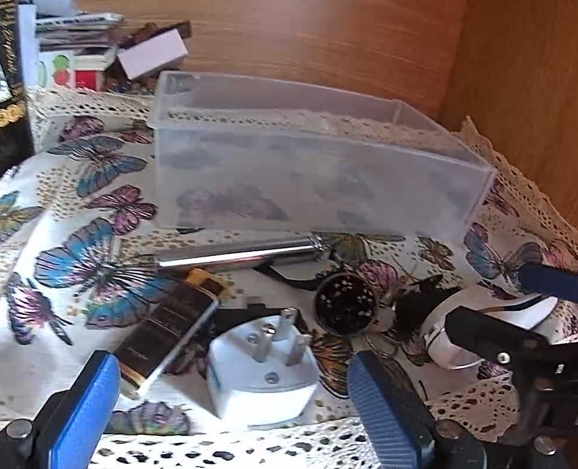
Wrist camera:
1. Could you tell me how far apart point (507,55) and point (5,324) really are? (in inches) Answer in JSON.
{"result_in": 24.1}
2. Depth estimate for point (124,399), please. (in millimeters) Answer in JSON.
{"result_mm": 125}
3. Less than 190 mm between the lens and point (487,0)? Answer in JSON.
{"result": false}
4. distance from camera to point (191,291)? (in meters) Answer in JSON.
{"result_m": 0.172}
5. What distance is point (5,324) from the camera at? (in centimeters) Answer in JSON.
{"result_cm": 12.2}
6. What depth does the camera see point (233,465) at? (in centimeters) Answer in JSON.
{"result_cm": 11.3}
